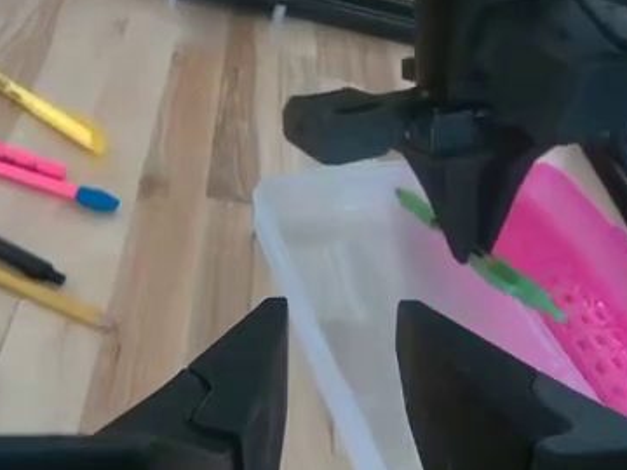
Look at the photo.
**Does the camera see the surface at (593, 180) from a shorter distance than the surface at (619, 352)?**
No.

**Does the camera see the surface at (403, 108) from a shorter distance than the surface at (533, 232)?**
Yes.

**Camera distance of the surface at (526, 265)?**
41.0cm.

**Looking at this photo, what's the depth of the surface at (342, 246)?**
37.0cm.

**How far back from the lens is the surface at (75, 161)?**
35.8cm.

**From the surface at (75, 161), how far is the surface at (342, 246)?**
18.1cm.

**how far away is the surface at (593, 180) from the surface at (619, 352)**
20.0cm.

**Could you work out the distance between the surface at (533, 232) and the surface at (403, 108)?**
24.0cm.

